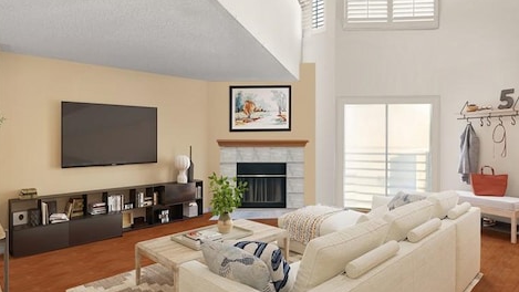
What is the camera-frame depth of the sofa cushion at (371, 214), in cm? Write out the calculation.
Edge pixels: (358, 219), (388, 210)
Physical size across the view ≈ 29.1 cm
Apparent size = √((388 − 358)² + (219 − 210)²) = 31 px
Focal length ≈ 370 px
Depth = focal length × physical size ÷ apparent size = 370 × 29.1 ÷ 31 = 347.3 cm
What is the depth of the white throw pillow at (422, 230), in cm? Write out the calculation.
Edge pixels: (407, 240), (441, 220)
Physical size across the view ≈ 27.5 cm
Apparent size = √((441 − 407)² + (240 − 220)²) = 39 px
Depth = focal length × physical size ÷ apparent size = 370 × 27.5 ÷ 39 = 260.9 cm
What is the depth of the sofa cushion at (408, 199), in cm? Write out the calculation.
Edge pixels: (387, 206), (424, 193)
Physical size across the view ≈ 39.0 cm
Apparent size = √((424 − 387)² + (206 − 193)²) = 39 px
Depth = focal length × physical size ÷ apparent size = 370 × 39.0 ÷ 39 = 370.0 cm
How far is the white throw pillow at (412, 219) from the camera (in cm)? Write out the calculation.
Edge pixels: (388, 227), (436, 210)
Physical size across the view ≈ 35.3 cm
Apparent size = √((436 − 388)² + (227 − 210)²) = 51 px
Depth = focal length × physical size ÷ apparent size = 370 × 35.3 ÷ 51 = 256.1 cm
